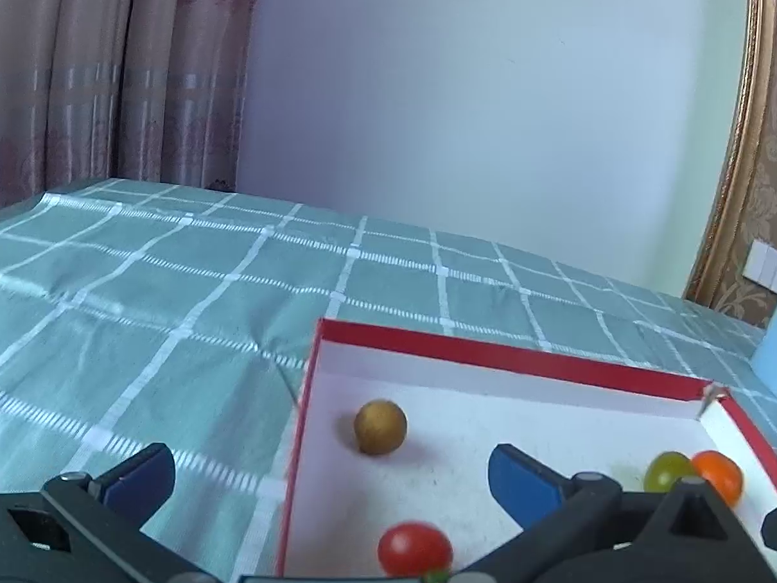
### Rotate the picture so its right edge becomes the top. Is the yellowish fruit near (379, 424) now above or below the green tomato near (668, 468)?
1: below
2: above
1

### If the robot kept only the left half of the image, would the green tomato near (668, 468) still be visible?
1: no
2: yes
1

